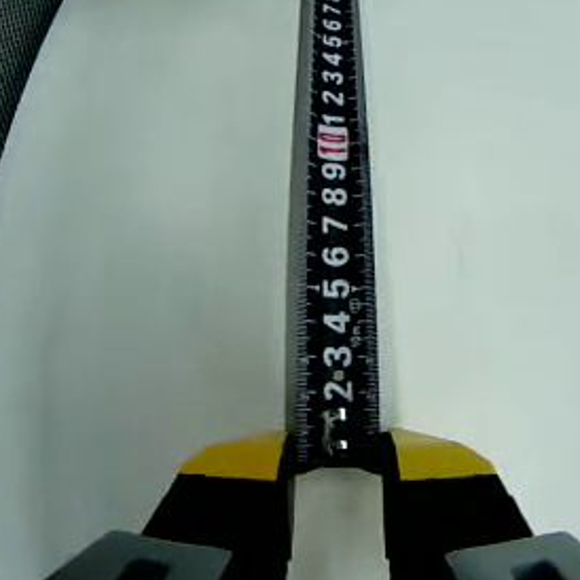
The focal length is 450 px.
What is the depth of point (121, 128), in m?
0.171
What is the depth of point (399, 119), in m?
0.165
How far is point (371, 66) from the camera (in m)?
0.175
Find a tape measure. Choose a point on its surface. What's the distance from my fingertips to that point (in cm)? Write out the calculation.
Where the fingertips would meet: pixel (338, 429), depth ≈ 12.5 cm
Tape measure: pixel (337, 407), depth ≈ 11.8 cm
Forward = object depth - fingertip depth = 11.8 - 12.5 = -0.7 cm
Right of the fingertips ≈ 0.0 cm
Down from the fingertips ≈ -1.1 cm
Total distance = √(forward² + right² + down²) = √((-0.7)² + 0.0² + (-1.1)²) = 1.3 cm
